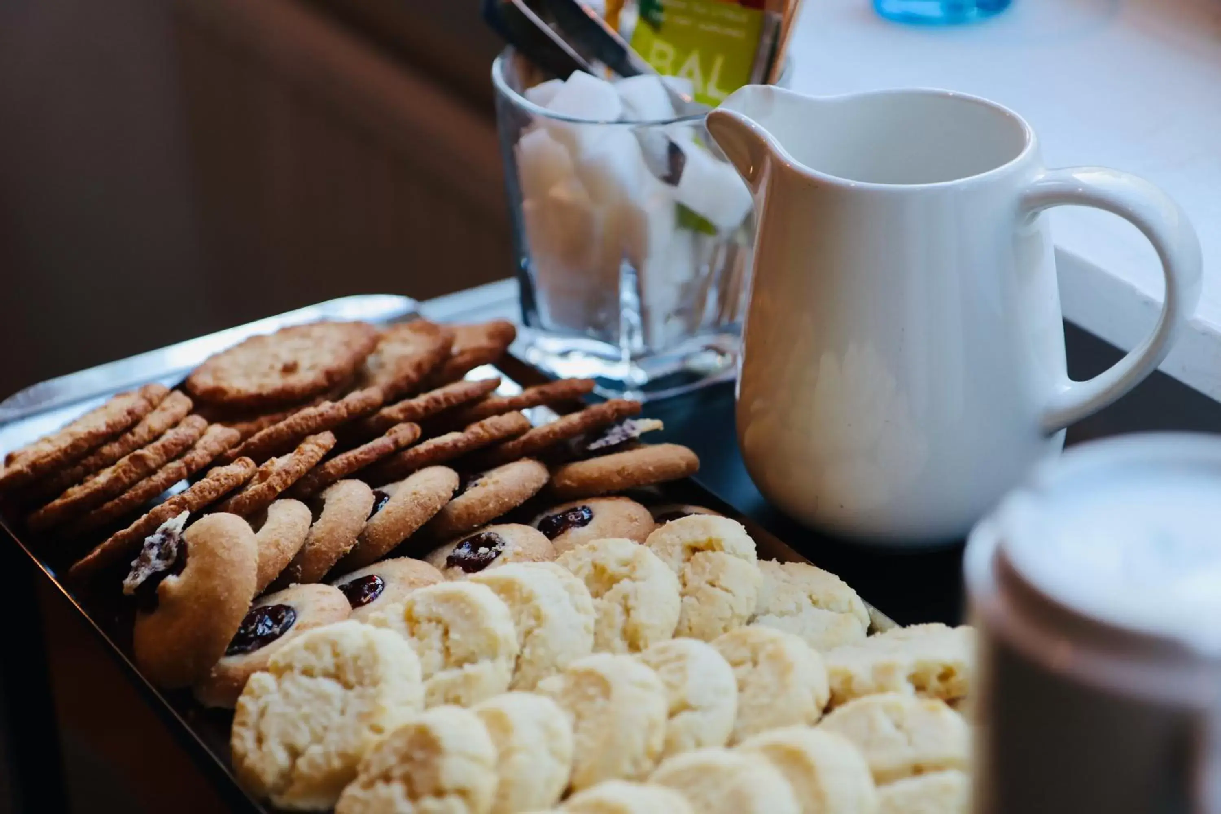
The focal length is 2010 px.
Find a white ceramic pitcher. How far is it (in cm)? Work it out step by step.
Location: (917, 305)
Opposite edges: (913, 539), (921, 93)
Size in pixels = sqrt((921 - 913)^2 + (539 - 93)^2) = 446 px
Real size: about 11.6 cm
Depth = focal length * real size / size in pixels = 2010 * 11.6 / 446 = 52.3 cm
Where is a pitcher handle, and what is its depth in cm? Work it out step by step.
Location: (1172, 268)
Opposite edges: (1119, 397), (1123, 172)
Size in pixels = sqrt((1123 - 1119)^2 + (397 - 172)^2) = 225 px
Real size: about 5.6 cm
Depth = focal length * real size / size in pixels = 2010 * 5.6 / 225 = 50.0 cm
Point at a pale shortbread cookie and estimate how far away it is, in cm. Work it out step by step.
Location: (457, 640)
Opposite edges: (408, 594), (507, 688)
Size in pixels = sqrt((507 - 408)^2 + (688 - 594)^2) = 137 px
Real size: about 3.3 cm
Depth = focal length * real size / size in pixels = 2010 * 3.3 / 137 = 48.4 cm
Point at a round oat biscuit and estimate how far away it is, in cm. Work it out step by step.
Location: (282, 364)
Opposite edges: (187, 391), (375, 340)
Size in pixels = sqrt((375 - 187)^2 + (391 - 340)^2) = 195 px
Real size: about 6.2 cm
Depth = focal length * real size / size in pixels = 2010 * 6.2 / 195 = 63.9 cm
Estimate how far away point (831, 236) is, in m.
0.51
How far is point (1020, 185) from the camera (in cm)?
50.2
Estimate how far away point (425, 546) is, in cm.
56.7
